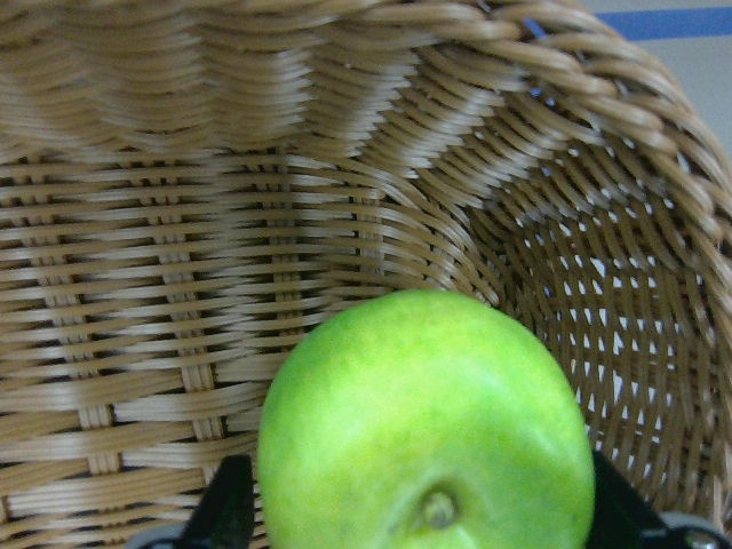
[INFO] the spot at pixel (32, 58) depth value: 11 centimetres
[INFO] nearer item, the spot at pixel (442, 34) vs the spot at pixel (371, 144): The spot at pixel (442, 34)
[INFO] further back: the spot at pixel (355, 428) or the spot at pixel (699, 343): The spot at pixel (699, 343)
[INFO] 3D dist the spot at pixel (523, 443) to the spot at pixel (638, 65): 8 centimetres
[INFO] depth of the spot at pixel (523, 443): 11 centimetres
[INFO] the spot at pixel (638, 65) camera range: 11 centimetres
